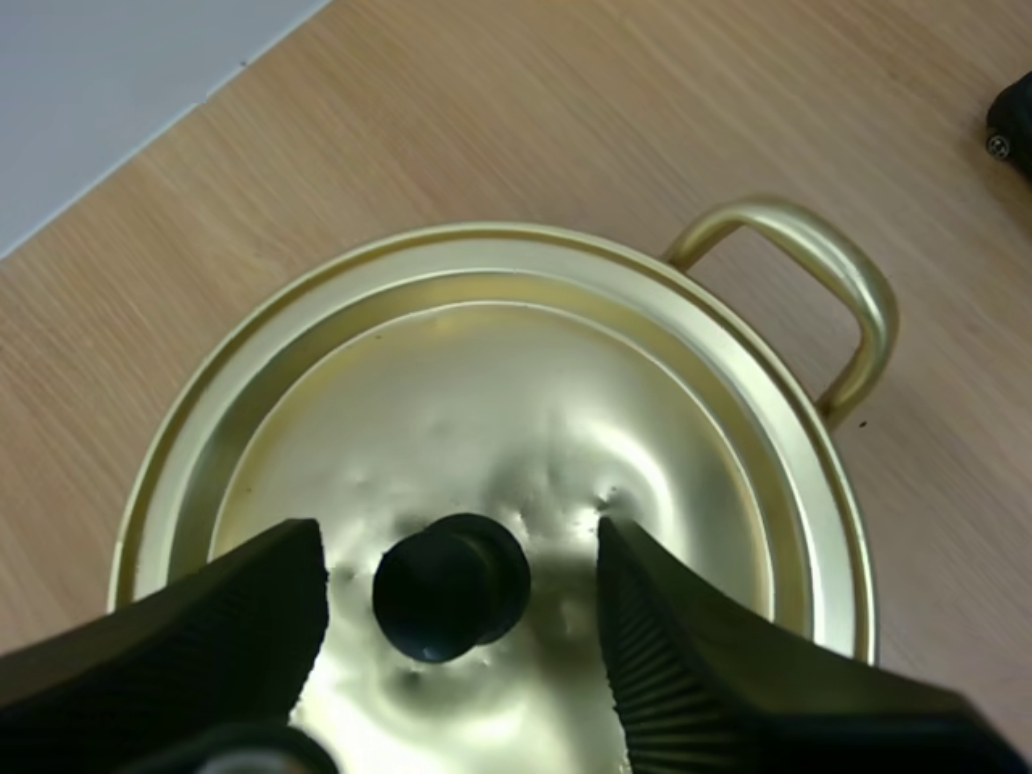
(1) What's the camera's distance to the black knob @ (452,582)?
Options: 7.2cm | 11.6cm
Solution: 11.6cm
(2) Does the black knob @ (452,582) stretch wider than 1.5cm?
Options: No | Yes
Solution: Yes
